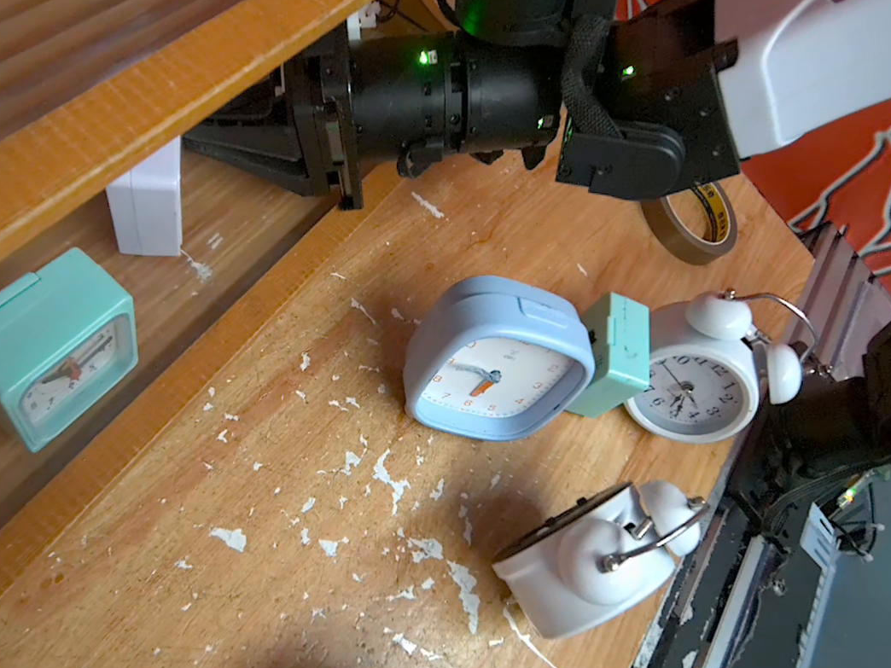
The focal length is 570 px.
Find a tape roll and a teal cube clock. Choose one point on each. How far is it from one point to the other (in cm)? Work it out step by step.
Tape roll: at (700, 245), depth ~ 50.4 cm
Teal cube clock: at (45, 348), depth ~ 20.6 cm
Gap in the image plane ~ 42.1 cm
Depth gap = 50.4 - 20.6 = 29.8 cm
Total distance = sqrt(gap in the image plane**2 + depth gap**2) = sqrt(42.1**2 + 29.8**2) = 51.6 cm
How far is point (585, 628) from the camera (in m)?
0.273
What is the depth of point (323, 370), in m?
0.336
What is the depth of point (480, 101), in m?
0.285
